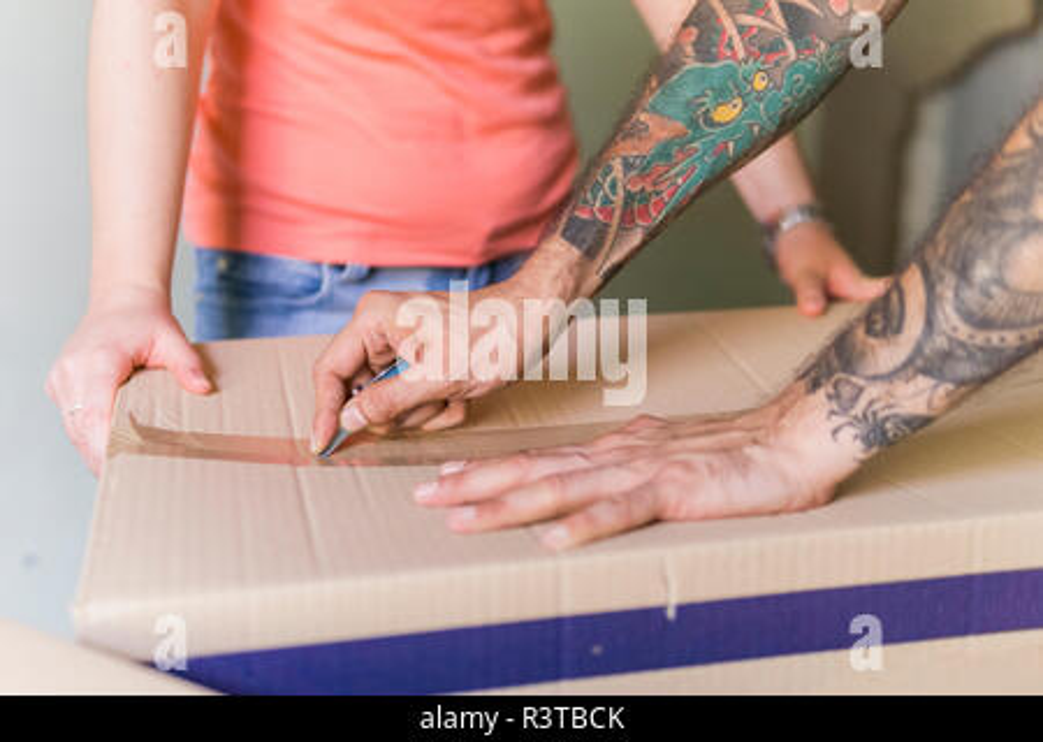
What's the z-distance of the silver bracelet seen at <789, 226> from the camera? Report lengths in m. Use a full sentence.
The silver bracelet seen at <789, 226> appears at a camera distance of 1.073 m.
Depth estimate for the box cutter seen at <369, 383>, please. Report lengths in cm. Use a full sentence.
Seen from the camera, the box cutter seen at <369, 383> lies at a depth of 84.4 cm.
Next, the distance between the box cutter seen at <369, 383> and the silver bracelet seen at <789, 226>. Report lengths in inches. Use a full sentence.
The box cutter seen at <369, 383> and the silver bracelet seen at <789, 226> are 13.5 in apart.
